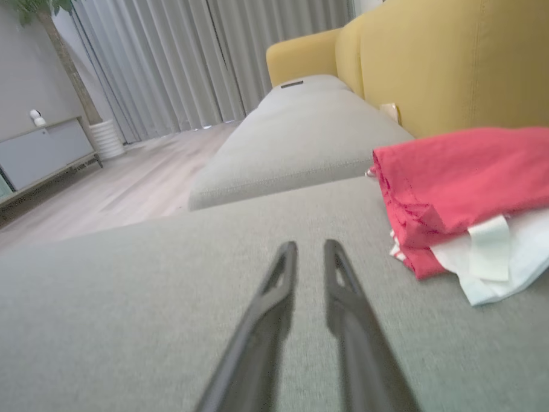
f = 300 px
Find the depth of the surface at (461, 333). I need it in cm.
16.8 cm
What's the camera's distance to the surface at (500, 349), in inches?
6.0 in
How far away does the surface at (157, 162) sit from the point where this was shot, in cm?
268.5 cm
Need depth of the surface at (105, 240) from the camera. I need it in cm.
45.1 cm
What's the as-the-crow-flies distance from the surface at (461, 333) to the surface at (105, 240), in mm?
458 mm
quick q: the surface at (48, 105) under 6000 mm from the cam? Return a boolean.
True
